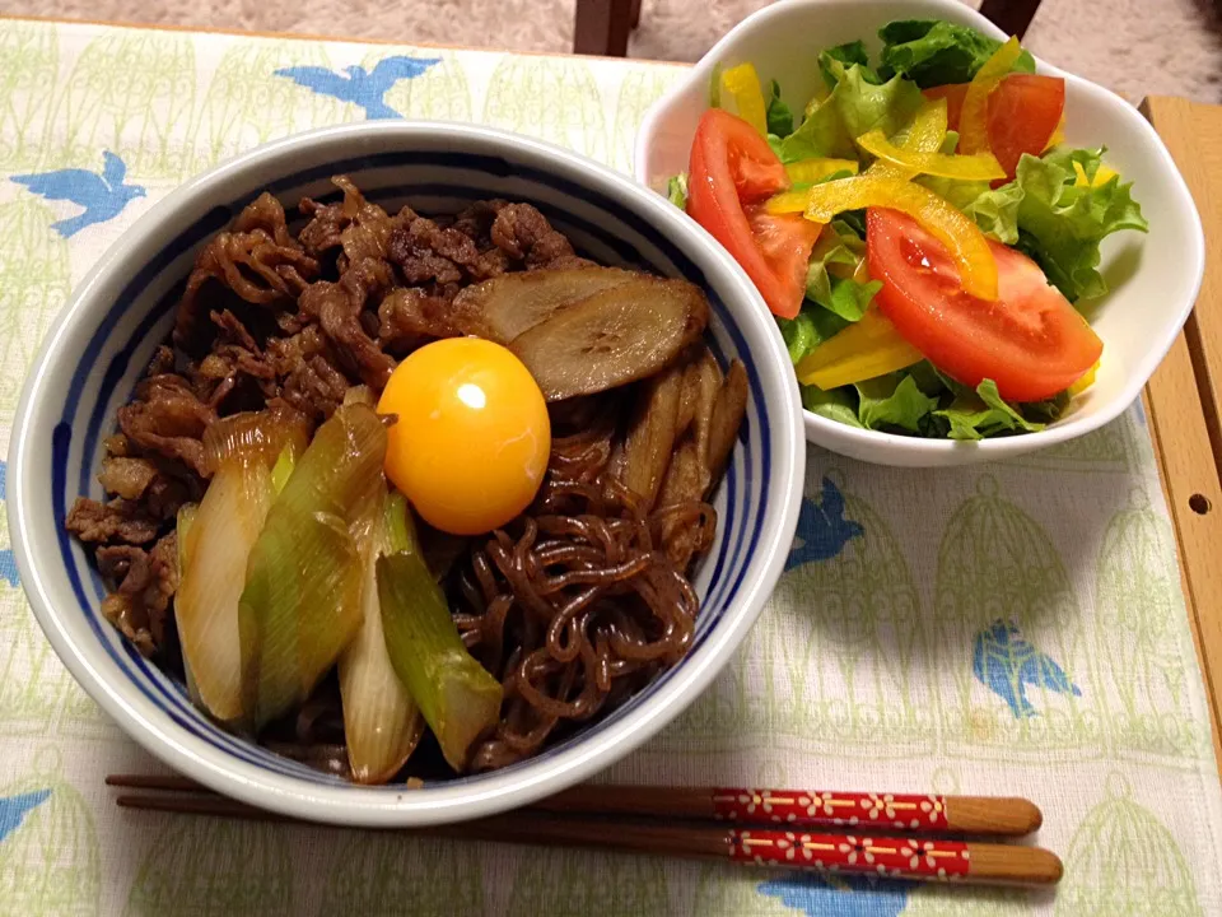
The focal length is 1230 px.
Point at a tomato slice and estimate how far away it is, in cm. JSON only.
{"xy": [975, 325], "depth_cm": 32.3}
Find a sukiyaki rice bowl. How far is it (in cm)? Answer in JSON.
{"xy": [402, 473], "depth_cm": 25.1}
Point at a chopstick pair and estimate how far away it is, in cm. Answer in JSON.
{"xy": [740, 828], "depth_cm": 28.8}
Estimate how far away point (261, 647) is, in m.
0.232
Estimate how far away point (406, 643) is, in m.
0.236
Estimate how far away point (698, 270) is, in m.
0.263
